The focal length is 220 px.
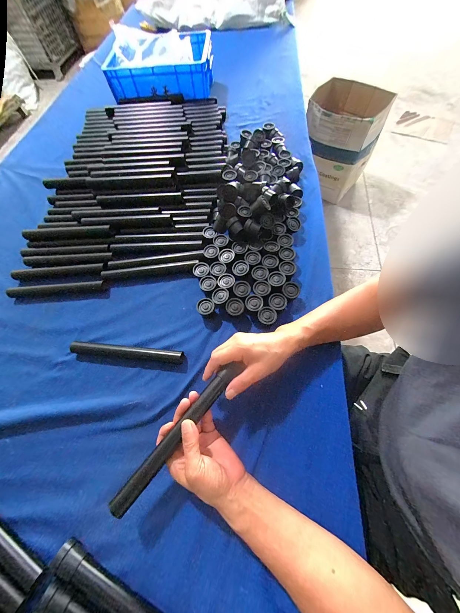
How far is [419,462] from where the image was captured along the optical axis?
0.250 metres

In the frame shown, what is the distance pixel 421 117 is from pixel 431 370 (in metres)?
2.547

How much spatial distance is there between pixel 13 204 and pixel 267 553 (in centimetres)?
96.0

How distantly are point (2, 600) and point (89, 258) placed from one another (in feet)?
1.781

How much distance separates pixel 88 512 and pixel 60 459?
96mm

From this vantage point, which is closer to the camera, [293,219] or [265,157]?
[293,219]

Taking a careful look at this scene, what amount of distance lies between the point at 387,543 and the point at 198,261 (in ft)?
1.872

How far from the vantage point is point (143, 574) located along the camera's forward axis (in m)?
0.291

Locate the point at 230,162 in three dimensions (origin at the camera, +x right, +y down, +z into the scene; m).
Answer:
(0.002, -0.371, 0.553)

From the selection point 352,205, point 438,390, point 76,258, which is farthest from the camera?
point 352,205

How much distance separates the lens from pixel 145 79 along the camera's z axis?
2.198 ft

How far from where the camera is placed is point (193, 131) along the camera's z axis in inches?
25.13

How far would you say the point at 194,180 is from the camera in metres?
0.569

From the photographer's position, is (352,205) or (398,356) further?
(352,205)

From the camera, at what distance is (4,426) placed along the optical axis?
37.3 centimetres

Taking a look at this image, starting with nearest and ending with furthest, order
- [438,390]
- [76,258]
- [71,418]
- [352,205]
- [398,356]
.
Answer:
1. [438,390]
2. [71,418]
3. [398,356]
4. [76,258]
5. [352,205]

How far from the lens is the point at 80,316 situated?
0.462m

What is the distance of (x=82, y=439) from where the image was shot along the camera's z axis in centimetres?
37.0

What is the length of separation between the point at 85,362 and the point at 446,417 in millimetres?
560

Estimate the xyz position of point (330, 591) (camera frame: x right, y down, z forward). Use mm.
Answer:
(110, 314, 237)

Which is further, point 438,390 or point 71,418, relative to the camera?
point 71,418

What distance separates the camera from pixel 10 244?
564 millimetres

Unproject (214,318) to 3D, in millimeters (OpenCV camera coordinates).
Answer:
(-33, 24, 447)
